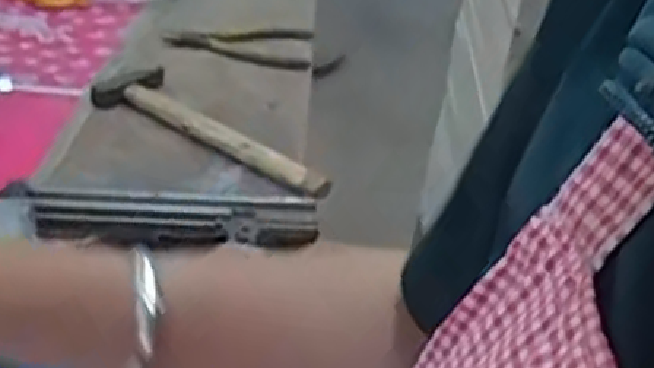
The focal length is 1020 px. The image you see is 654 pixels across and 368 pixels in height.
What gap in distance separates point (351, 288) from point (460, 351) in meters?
0.192

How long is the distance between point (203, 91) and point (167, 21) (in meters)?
0.182

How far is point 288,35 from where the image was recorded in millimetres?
1042

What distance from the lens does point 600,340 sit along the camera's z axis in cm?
20.0

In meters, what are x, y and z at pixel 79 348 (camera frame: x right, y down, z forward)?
(-0.100, 0.066, 0.411)

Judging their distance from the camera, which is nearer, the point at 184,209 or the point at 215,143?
the point at 184,209

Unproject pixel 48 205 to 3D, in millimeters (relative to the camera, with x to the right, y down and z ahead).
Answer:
(-185, 14, 674)

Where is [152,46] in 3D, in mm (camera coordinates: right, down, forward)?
(-172, -136, 997)

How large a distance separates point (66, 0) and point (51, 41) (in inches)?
4.04

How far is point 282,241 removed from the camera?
66.7 cm

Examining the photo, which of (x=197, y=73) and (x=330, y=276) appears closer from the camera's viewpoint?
(x=330, y=276)

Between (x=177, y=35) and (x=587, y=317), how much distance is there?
861 millimetres

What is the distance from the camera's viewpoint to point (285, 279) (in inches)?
17.21

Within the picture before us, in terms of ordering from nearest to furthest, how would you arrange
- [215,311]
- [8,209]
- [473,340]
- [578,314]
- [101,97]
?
[578,314] → [473,340] → [215,311] → [8,209] → [101,97]

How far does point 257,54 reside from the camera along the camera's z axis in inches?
39.62

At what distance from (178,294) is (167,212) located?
0.276 m

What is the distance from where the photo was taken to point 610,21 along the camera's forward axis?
26.3 cm

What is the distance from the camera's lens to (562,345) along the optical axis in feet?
0.688

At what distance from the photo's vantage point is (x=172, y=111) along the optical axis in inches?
33.98

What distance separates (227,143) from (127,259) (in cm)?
39.6

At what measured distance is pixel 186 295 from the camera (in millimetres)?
420

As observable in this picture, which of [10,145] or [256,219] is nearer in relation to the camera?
[256,219]

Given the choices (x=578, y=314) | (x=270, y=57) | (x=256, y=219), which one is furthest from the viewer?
(x=270, y=57)
